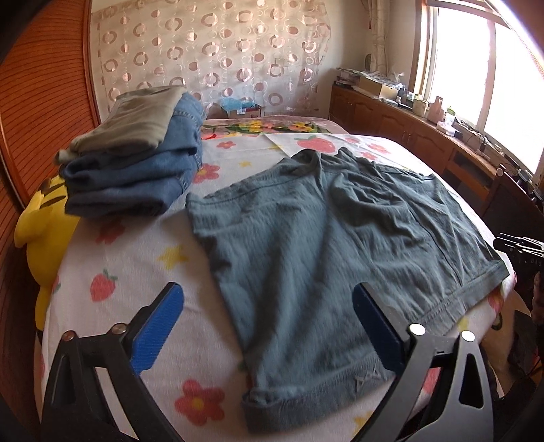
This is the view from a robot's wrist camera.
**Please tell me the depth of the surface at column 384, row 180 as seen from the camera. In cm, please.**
28.5cm

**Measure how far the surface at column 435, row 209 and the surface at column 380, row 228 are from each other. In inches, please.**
5.0in

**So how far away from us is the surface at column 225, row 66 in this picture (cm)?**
147.5cm

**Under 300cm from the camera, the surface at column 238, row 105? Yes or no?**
yes

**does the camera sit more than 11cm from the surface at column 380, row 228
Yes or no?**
yes

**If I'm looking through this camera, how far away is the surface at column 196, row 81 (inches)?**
58.8in

